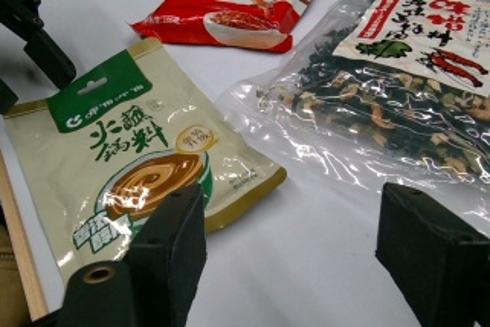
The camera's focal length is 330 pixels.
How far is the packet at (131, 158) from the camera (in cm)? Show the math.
True span: about 12.6 cm
Opposite edges: (36, 207), (219, 115)
Span in the image = sqrt((219 - 36)^2 + (207 - 115)^2) = 205 px
Distance from the camera = focal length * true span / span in the image = 330 * 12.6 / 205 = 20.3 cm
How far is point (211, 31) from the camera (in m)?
0.280
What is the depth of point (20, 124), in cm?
23.7
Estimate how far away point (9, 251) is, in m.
0.216
